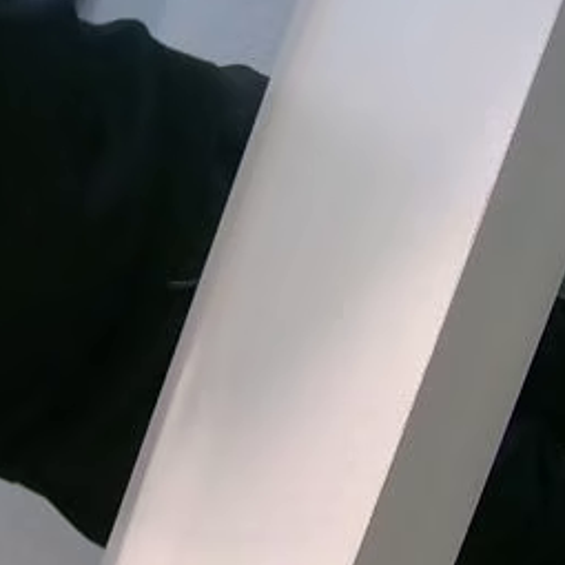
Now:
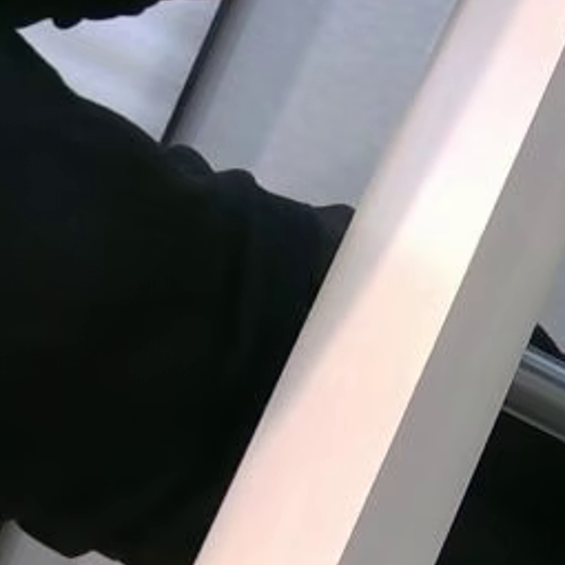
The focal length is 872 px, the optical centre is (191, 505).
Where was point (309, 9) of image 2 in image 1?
out of view
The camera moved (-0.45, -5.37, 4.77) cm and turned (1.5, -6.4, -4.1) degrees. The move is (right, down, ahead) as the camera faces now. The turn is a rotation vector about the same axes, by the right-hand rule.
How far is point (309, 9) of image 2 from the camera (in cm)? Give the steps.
Same point in image 1: out of view, so can't triangulate
Depth ≈ 123.6 cm
